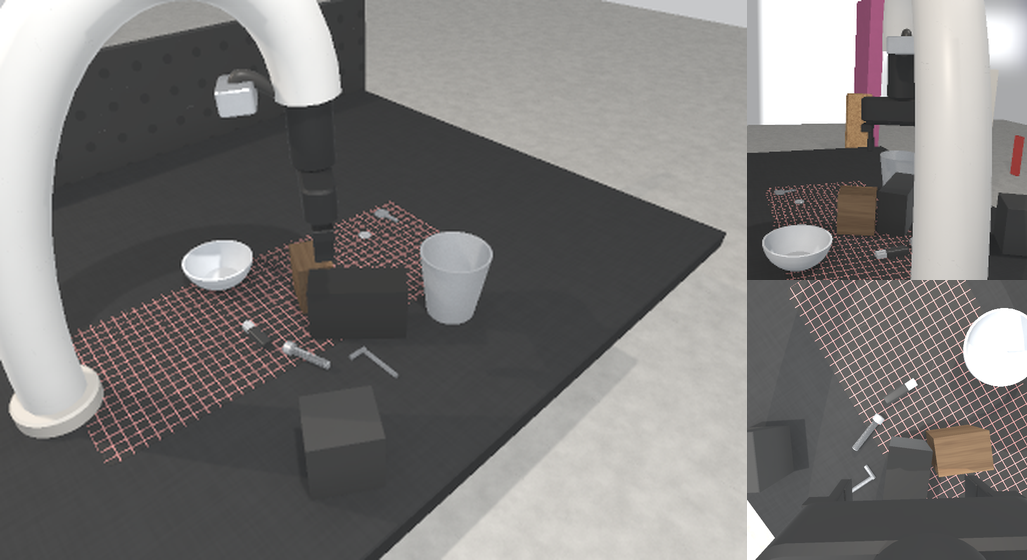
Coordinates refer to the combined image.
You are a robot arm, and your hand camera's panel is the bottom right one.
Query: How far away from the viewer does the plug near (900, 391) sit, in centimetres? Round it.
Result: Roughly 28 cm.
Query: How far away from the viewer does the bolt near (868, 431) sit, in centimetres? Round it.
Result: Roughly 29 cm.
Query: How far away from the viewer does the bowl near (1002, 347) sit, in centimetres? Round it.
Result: Roughly 27 cm.
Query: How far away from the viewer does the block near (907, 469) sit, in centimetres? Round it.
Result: Roughly 22 cm.
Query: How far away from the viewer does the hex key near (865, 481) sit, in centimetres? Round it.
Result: Roughly 30 cm.
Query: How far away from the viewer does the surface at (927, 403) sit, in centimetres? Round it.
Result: Roughly 29 cm.
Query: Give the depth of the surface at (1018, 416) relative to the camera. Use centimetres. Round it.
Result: Close to 28 cm.
